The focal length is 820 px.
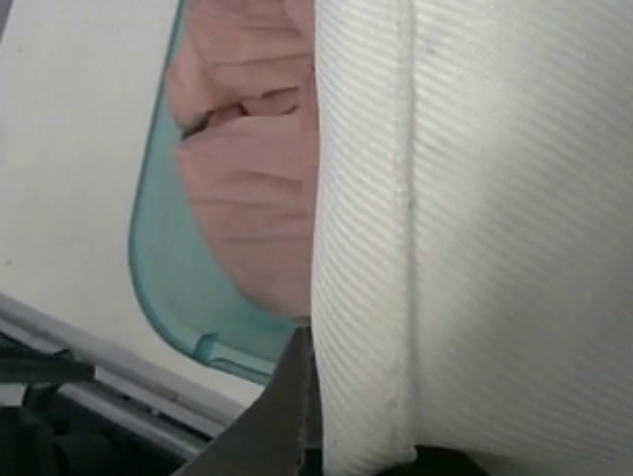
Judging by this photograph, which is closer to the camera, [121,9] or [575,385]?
[575,385]

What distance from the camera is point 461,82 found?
0.302ft

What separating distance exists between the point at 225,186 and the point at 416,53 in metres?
0.369

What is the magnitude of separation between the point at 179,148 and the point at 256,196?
6.8 cm

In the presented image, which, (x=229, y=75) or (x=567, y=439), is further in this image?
(x=229, y=75)

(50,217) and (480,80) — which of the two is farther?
(50,217)

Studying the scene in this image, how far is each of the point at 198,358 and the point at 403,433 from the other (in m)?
0.397

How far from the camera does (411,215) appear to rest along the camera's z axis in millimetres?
92

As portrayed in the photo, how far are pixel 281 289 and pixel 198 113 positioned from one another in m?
0.119

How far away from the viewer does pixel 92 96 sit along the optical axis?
0.681m

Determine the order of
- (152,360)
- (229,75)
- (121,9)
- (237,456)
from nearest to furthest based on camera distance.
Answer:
(237,456)
(229,75)
(152,360)
(121,9)

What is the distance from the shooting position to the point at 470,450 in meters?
0.096

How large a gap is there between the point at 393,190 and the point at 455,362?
0.069 feet

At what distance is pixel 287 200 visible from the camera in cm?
42.3

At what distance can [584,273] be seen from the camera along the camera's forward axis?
0.098 metres

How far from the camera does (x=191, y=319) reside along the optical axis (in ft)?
1.629

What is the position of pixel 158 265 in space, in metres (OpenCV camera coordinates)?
(-0.099, 0.017, 0.515)

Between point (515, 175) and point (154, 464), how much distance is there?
537 millimetres

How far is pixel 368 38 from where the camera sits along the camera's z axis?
0.093 metres

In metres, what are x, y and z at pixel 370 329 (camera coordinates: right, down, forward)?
(0.006, 0.010, 0.093)

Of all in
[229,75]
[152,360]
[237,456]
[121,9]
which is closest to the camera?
[237,456]

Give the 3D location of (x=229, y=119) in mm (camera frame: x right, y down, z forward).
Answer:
(-52, -72, 496)

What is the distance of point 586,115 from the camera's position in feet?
0.313
